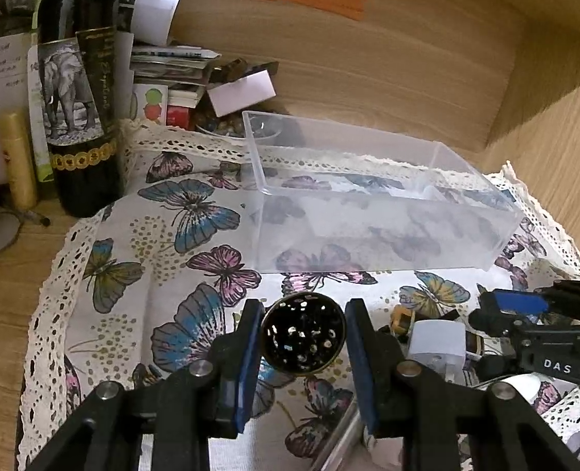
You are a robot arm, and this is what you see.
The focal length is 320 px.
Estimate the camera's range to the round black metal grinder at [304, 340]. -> Roughly 10.9 centimeters.
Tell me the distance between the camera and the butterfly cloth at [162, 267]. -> It's about 21.6 centimeters away.
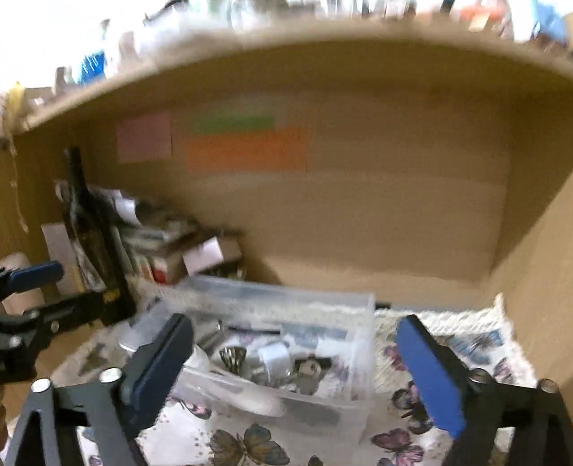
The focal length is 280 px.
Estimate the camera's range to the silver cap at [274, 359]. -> Roughly 27.7 centimeters.
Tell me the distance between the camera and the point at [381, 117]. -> It's about 34.7 centimeters away.
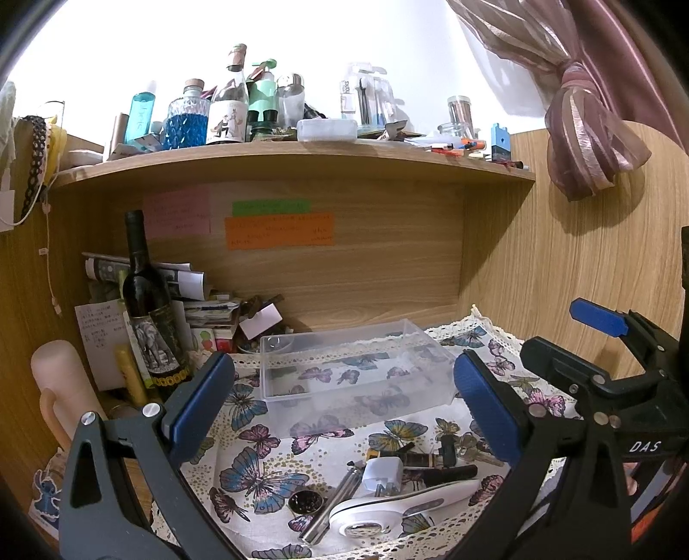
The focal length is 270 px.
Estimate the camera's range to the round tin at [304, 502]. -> Roughly 18.7 centimeters.
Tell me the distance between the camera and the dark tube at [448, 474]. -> It's about 20.9 centimeters away.
